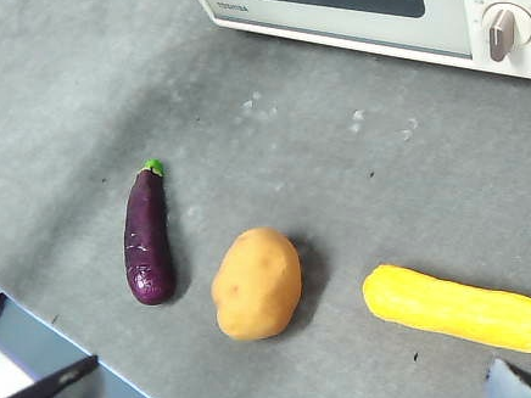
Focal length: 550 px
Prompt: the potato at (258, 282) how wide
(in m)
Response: approx. 0.067 meters

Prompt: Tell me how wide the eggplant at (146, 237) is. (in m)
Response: approx. 0.038 meters

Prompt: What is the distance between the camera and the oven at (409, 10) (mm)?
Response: approx. 422 millimeters

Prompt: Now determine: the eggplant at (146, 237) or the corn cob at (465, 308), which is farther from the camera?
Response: the eggplant

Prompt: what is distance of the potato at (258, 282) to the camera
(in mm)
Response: approx. 394 millimeters

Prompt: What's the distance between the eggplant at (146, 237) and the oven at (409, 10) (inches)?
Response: approx. 11.2 inches

